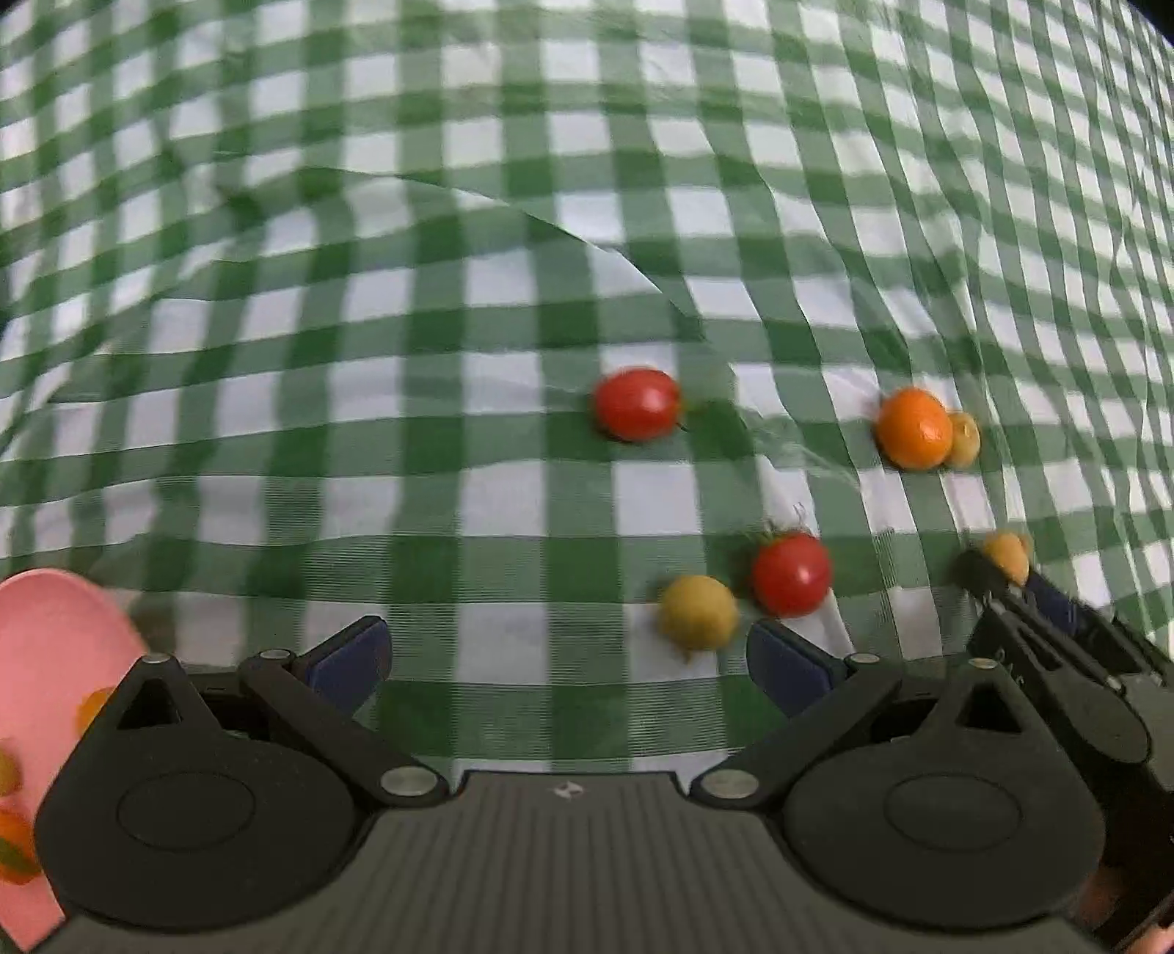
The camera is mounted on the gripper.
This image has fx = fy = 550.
(1) I'd like to know the width of the yellow-green fruit at <698, 607>. (in mm) Roughly is fine.
Solution: 28
(2) I'd like to know the width of the red fruit at <637, 402>. (in mm) Roughly is fine.
Solution: 34
(3) what's the real distance the red fruit at <637, 402> to the yellow-green fruit at <698, 607>
(in mm) Roughly is fine.
Solution: 82
(4) So how far away from us is the green checked cloth in this picture? (in mm) Roughly is fine.
Solution: 252
(5) What's the depth to the yellow-green fruit at <698, 607>? (in mm) Roughly is fine.
Solution: 179
(6) At what distance from the camera does the red fruit at <637, 402> appear? (in mm) Roughly is fine.
Solution: 210
